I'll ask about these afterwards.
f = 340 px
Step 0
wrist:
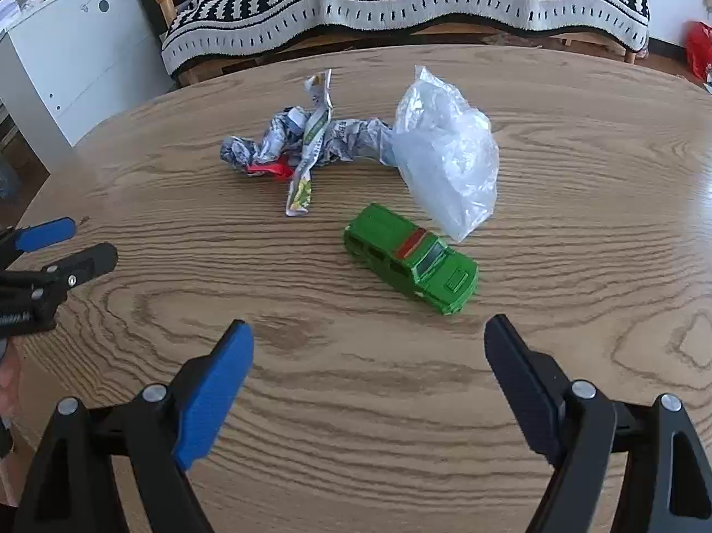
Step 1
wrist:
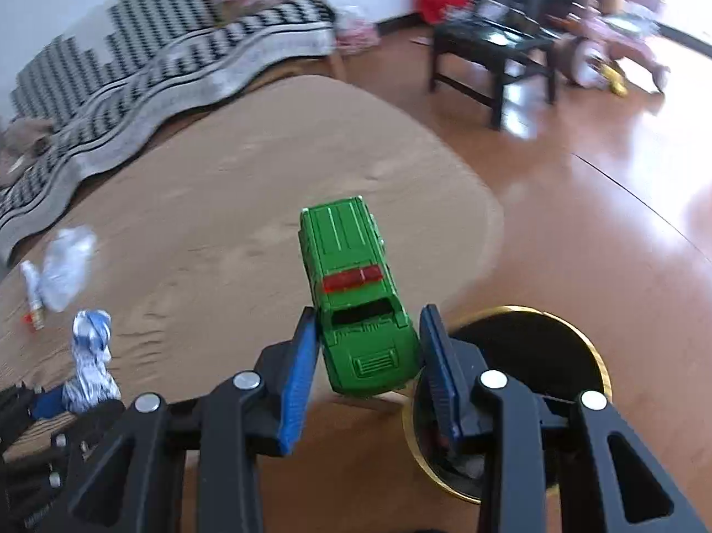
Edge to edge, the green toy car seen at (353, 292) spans 0.03 meters.
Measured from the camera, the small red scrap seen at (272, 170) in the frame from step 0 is 0.24 meters away.
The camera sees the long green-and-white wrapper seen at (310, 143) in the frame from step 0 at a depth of 0.23 meters.
